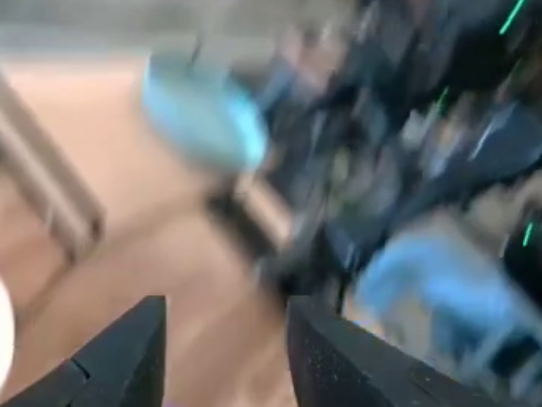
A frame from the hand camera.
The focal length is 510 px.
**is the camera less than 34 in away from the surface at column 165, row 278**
yes

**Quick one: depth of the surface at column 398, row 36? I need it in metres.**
0.47 m

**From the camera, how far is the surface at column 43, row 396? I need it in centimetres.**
6 cm

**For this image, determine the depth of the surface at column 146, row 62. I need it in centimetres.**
63 cm

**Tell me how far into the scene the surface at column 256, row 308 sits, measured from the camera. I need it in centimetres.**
73 cm

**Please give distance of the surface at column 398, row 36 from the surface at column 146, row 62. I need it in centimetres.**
31 cm

